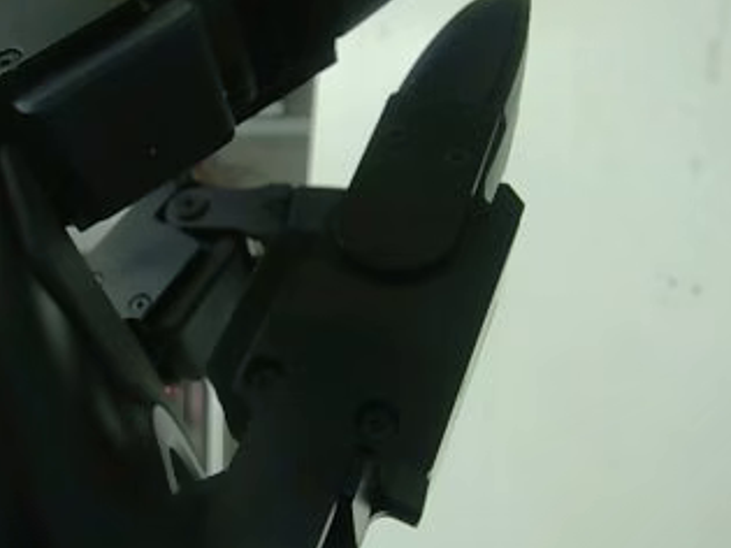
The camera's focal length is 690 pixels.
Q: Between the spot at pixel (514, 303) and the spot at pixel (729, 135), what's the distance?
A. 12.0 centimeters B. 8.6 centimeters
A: A
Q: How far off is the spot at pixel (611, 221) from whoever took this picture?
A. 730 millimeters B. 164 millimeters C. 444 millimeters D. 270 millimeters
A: D
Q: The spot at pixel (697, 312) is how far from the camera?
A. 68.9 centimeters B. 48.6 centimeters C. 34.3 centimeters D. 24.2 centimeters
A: D
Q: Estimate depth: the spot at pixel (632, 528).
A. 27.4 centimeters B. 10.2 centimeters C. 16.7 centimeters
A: A
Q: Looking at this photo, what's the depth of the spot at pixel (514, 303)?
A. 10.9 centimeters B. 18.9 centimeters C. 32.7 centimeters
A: C
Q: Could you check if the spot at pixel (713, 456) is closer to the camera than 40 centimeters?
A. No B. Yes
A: B
